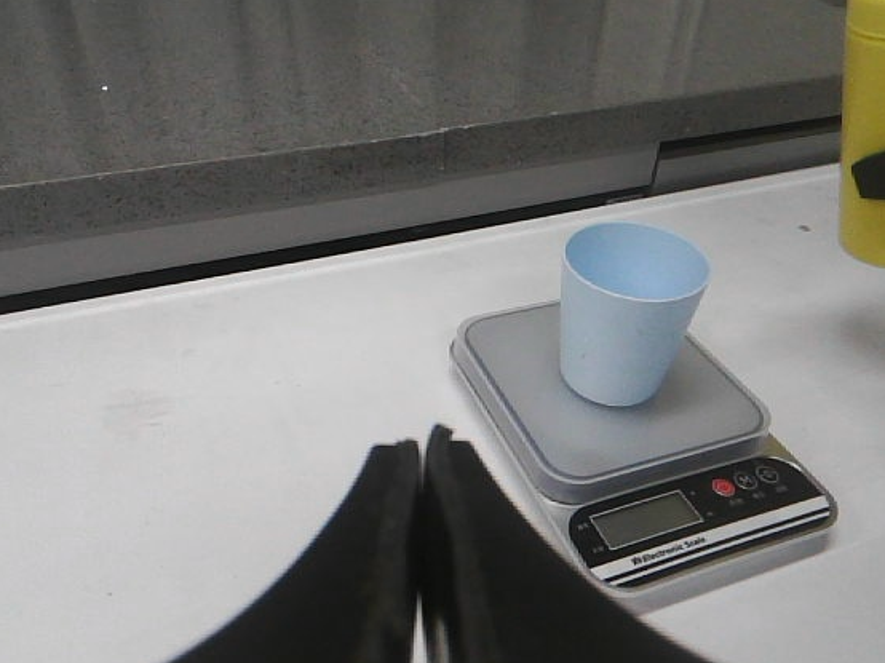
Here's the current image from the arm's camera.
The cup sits 38.8 cm from the camera.
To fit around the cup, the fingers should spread 6.4 cm.
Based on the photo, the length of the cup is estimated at 10.1 cm.
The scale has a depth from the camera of 41.7 cm.
